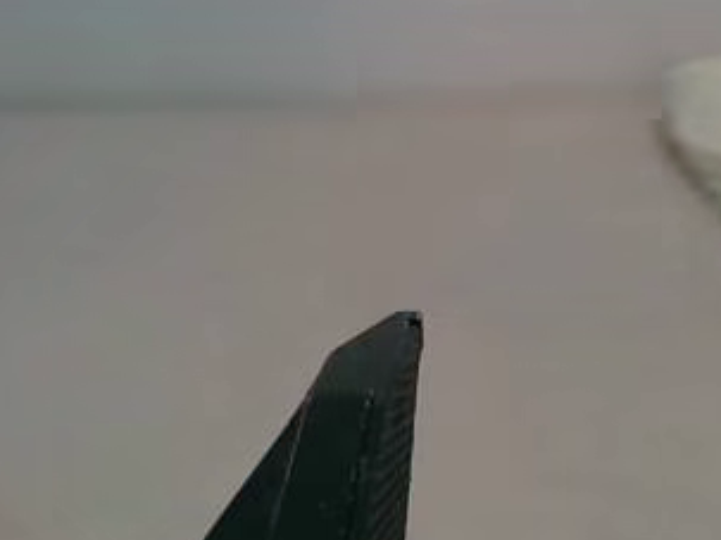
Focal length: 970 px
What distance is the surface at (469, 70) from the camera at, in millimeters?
It's roughly 936 mm from the lens.

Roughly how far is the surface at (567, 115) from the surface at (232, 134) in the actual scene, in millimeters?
Just about 312 mm.

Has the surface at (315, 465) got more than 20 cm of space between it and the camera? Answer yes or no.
No.

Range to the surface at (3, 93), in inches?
That's 38.0 in.

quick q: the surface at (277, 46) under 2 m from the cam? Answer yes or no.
Yes.

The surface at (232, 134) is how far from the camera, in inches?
The camera is 35.2 in from the surface at (232, 134).

